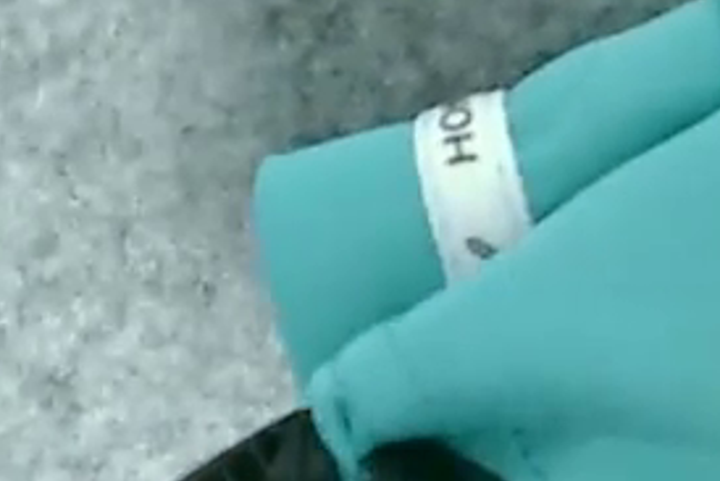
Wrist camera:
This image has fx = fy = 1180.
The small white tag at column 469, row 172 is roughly 0.01 meters across.
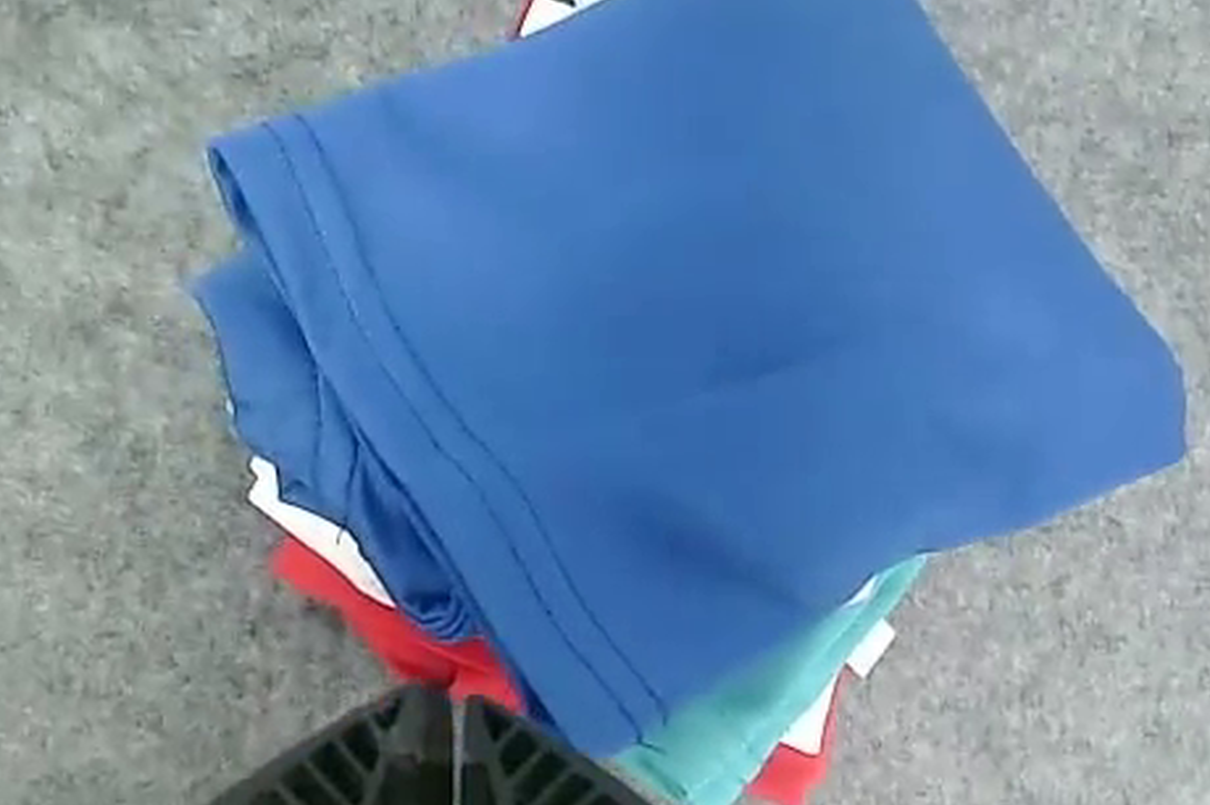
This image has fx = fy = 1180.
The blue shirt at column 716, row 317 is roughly 0.17 meters across.
